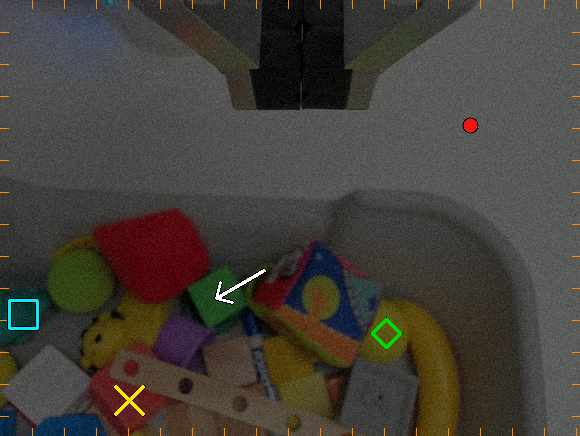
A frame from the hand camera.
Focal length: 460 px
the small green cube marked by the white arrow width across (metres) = 0.05
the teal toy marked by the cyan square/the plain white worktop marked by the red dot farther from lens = plain white worktop
